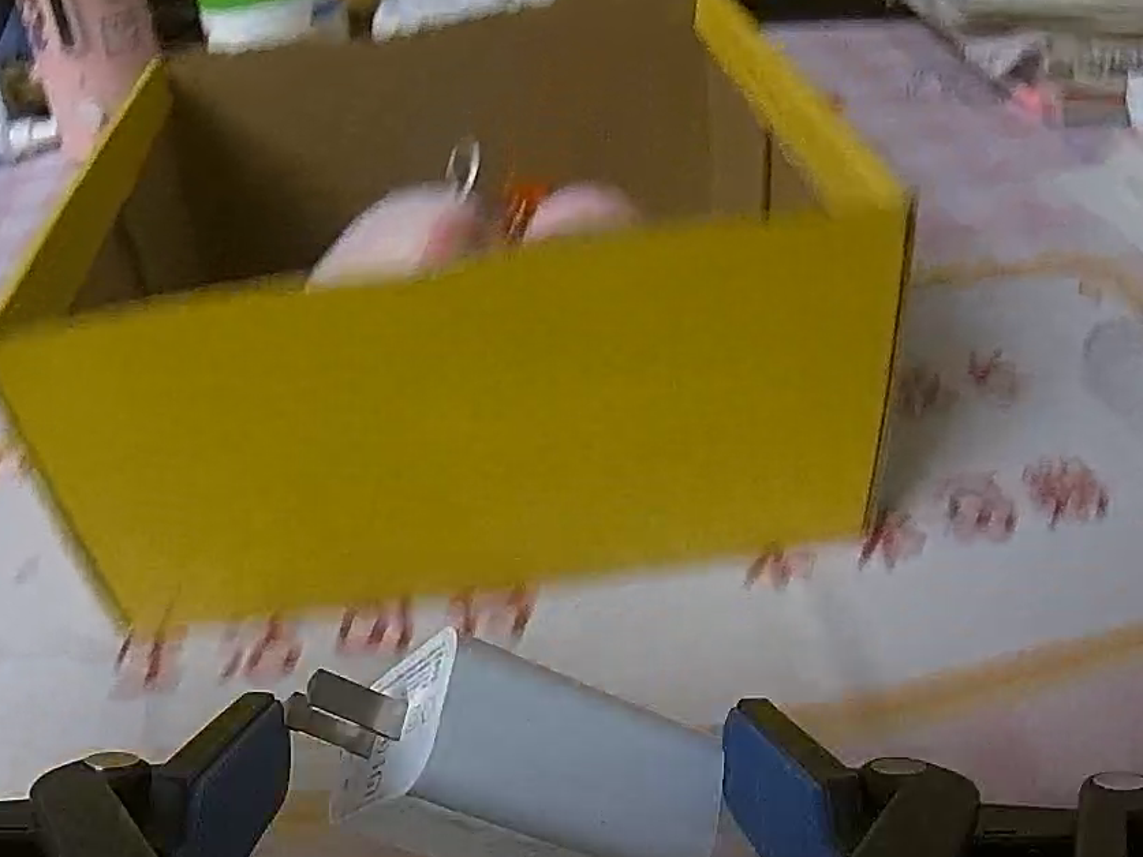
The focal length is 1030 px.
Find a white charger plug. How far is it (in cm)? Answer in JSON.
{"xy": [480, 759], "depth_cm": 12.3}
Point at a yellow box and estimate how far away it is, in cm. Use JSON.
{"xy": [236, 438], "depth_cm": 26.2}
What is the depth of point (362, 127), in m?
0.42
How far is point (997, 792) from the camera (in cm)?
23.9
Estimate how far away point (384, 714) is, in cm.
13.4
